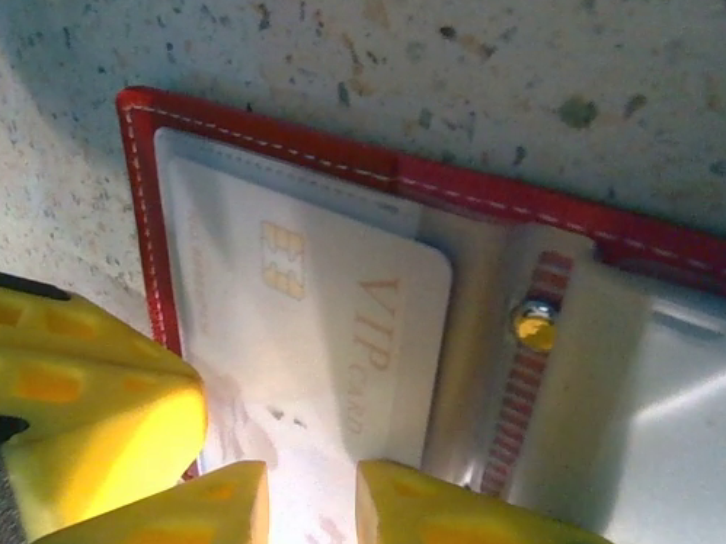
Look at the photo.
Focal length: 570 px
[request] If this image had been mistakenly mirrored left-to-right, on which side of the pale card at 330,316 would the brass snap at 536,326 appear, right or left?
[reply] left
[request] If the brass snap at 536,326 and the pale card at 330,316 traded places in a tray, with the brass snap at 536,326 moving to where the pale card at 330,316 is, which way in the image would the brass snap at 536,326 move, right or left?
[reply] left
